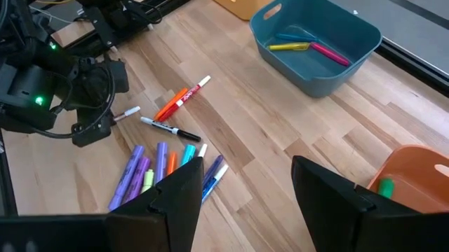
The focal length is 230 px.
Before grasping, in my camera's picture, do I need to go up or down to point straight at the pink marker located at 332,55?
up
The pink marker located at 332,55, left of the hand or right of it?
right
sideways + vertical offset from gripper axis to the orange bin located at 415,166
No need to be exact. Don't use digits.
right: twenty-five centimetres, then down: eleven centimetres
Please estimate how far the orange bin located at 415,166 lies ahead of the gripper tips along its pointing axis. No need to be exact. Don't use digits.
eighteen centimetres
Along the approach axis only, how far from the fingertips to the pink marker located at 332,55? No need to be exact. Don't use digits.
thirty-seven centimetres
